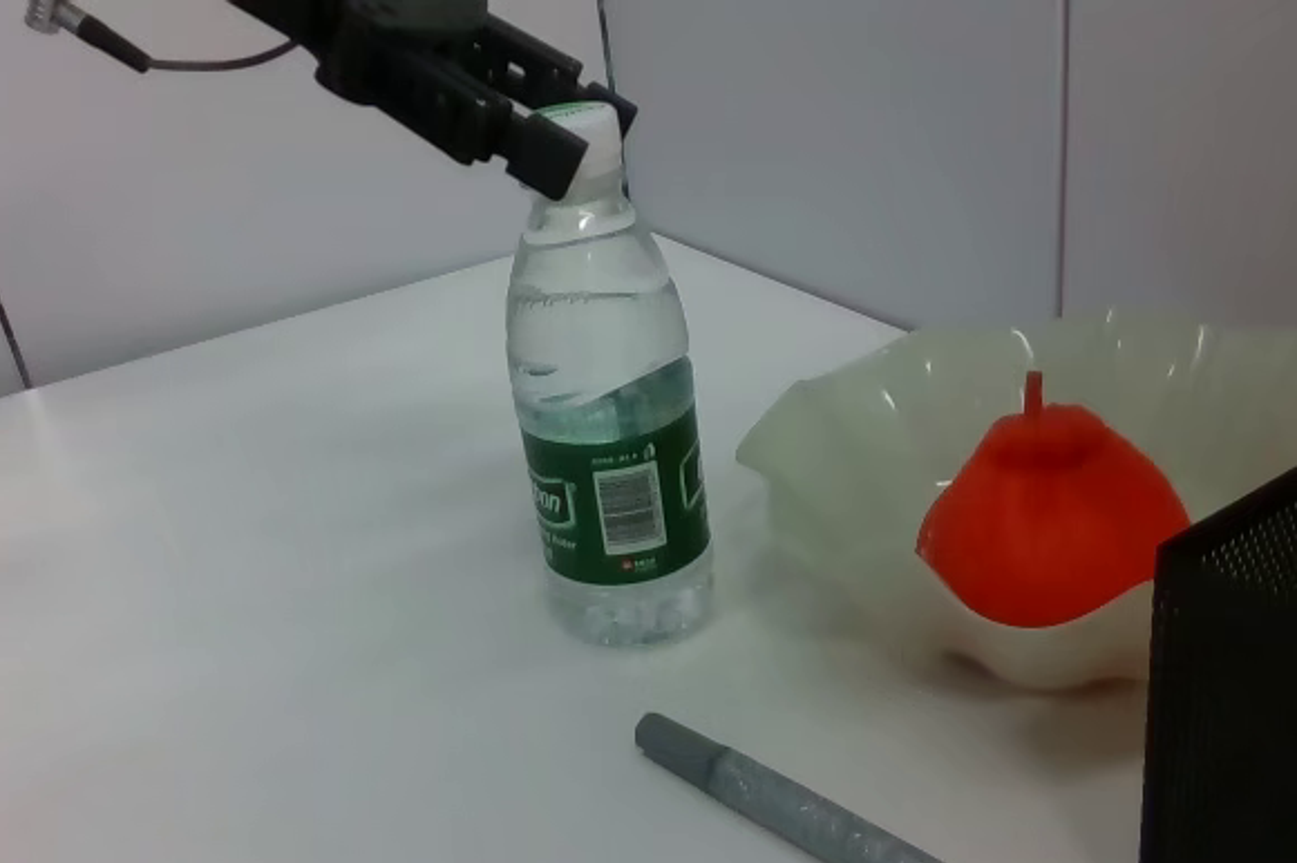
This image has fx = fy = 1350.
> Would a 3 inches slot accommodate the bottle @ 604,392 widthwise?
yes
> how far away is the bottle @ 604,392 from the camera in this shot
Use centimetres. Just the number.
42.3
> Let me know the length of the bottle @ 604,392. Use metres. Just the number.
0.178
